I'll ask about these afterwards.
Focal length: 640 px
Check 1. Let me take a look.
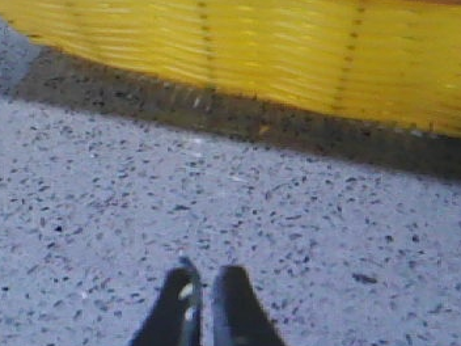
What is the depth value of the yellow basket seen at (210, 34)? Around 19.9 cm.
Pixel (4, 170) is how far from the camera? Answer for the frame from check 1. Close to 20.2 cm.
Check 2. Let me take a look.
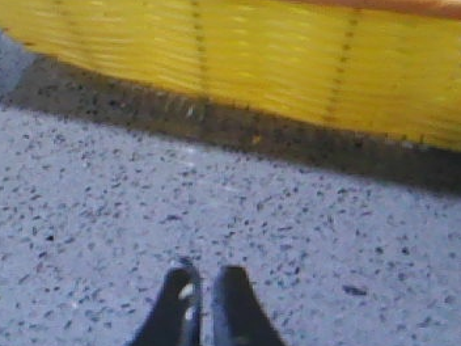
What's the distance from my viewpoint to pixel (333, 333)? The depth is 16.9 cm.
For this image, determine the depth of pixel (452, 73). That's 18.1 cm.
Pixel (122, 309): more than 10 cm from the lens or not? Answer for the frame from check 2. yes
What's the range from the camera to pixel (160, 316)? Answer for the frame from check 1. 9.5 cm, roughly.
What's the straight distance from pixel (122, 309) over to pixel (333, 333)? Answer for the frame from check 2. Best guess: 5.5 cm.
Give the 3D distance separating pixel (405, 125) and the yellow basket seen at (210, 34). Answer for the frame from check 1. Close to 7.5 cm.
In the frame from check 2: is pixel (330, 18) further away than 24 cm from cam no
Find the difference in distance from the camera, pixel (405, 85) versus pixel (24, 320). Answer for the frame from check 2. By about 2.8 cm.
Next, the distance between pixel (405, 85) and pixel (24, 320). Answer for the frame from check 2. Around 12.5 cm.
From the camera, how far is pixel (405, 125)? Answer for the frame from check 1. Maybe 22.2 cm.
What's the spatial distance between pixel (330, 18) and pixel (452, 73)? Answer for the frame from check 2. Roughly 3.9 cm in a straight line.
